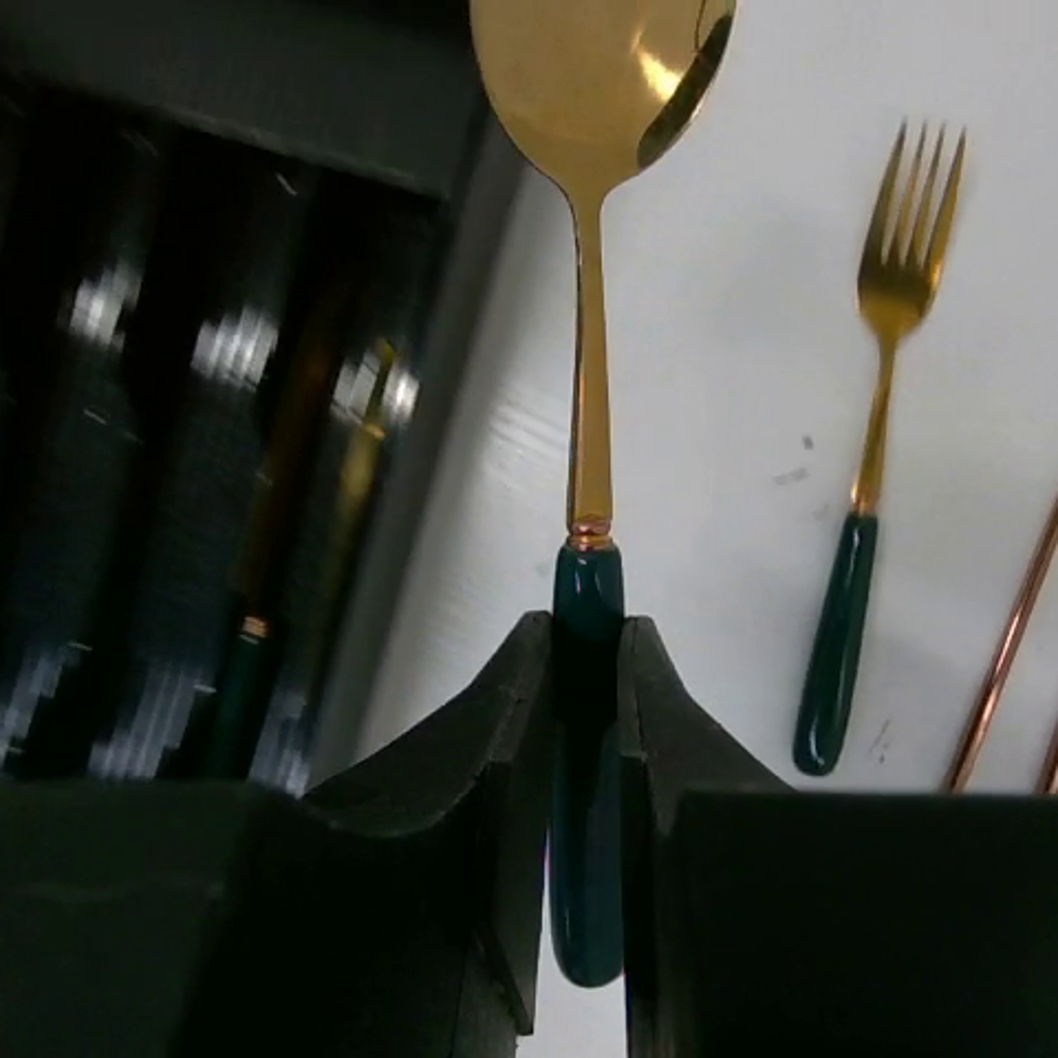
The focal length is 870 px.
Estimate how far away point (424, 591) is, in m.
0.27
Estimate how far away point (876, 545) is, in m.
0.26
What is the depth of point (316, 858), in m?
0.04
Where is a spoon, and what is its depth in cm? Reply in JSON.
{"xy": [596, 82], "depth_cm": 12.6}
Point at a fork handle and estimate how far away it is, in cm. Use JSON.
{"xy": [832, 677], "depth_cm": 25.8}
